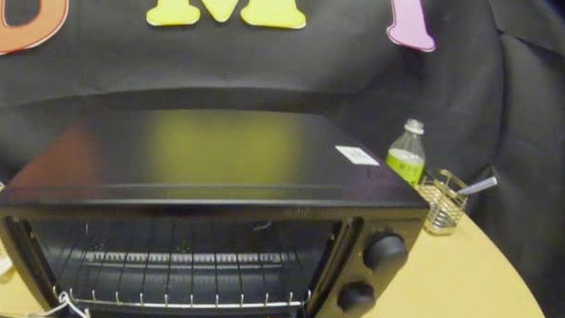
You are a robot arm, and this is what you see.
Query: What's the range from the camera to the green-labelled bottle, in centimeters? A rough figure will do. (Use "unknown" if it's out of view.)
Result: 44
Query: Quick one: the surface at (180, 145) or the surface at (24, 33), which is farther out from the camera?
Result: surface at (24, 33)
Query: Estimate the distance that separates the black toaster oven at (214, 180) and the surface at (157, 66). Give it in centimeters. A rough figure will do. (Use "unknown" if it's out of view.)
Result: 51
